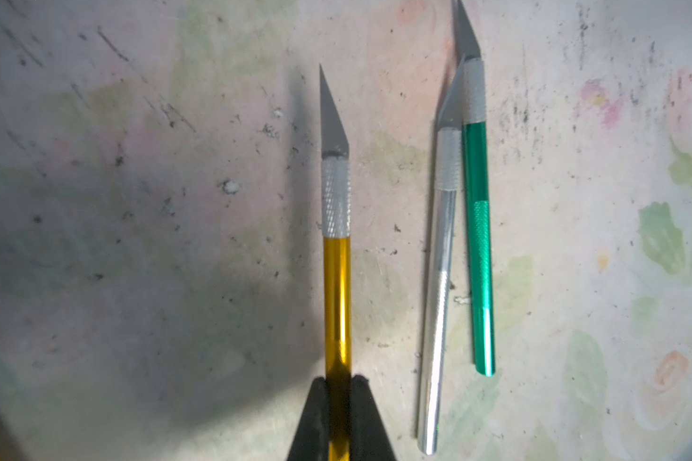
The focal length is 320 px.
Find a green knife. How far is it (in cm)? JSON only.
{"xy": [466, 43], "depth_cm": 10.9}
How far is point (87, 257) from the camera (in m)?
0.082
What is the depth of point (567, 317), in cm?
14.6
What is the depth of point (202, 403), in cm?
9.5
